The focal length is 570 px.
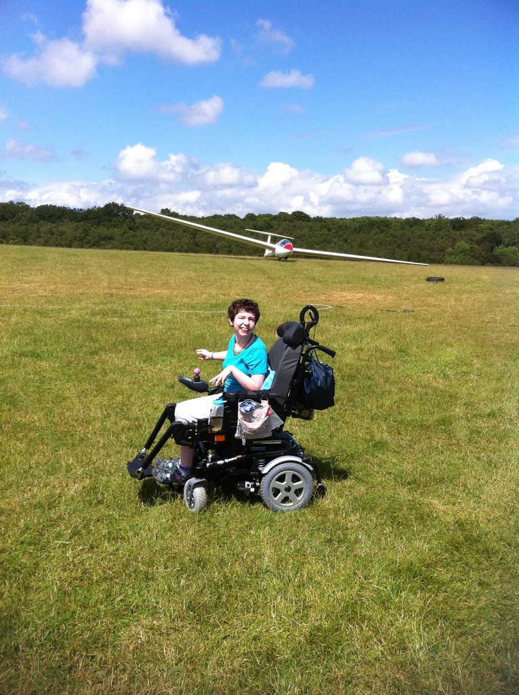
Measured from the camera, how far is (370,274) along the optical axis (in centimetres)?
3316

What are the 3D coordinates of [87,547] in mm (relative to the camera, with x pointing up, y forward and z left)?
(-1381, 3922, 1185)

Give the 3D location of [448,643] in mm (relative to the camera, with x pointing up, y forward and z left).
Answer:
(-1577, 3025, -1004)

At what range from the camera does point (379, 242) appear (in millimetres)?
38812

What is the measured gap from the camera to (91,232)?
6812 cm

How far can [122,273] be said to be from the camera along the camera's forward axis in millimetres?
29344

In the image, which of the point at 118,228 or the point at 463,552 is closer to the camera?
the point at 463,552

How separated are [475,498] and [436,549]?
107cm

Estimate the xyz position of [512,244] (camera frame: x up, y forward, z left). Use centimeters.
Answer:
(696, 3831, -1705)

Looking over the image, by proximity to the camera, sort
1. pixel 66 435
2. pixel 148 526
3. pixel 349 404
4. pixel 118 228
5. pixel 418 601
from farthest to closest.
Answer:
pixel 118 228 > pixel 349 404 > pixel 66 435 > pixel 148 526 > pixel 418 601

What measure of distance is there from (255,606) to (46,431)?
12.4 ft

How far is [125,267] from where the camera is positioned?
110 ft

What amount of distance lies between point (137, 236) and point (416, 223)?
44.2 meters

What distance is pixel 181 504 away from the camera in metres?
4.60

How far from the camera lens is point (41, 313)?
14914mm

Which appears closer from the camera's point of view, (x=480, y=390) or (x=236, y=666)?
(x=236, y=666)

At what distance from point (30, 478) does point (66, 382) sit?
356 cm

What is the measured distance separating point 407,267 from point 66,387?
3652 centimetres

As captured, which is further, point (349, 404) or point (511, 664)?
point (349, 404)

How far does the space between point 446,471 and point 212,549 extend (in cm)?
266

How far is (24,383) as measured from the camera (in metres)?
8.23

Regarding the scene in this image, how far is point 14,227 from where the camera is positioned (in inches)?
2822

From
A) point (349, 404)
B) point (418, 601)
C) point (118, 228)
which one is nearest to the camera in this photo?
point (418, 601)
